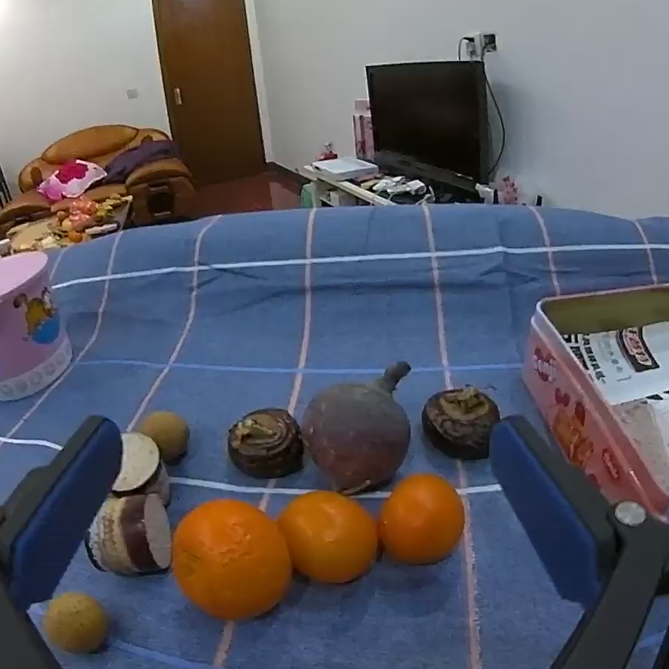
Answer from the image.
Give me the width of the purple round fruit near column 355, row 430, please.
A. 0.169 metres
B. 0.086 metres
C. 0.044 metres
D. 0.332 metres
C. 0.044 metres
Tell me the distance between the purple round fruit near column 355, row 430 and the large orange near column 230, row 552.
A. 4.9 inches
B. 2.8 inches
B. 2.8 inches
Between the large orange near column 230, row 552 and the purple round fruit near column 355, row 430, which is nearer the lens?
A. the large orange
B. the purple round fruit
A. the large orange
